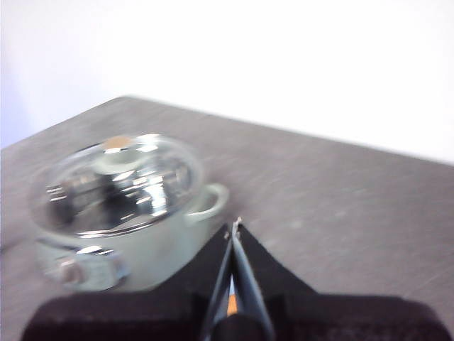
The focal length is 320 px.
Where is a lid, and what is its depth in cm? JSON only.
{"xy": [76, 202], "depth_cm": 51.6}
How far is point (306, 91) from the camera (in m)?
0.80
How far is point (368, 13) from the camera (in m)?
0.65
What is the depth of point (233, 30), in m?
0.82
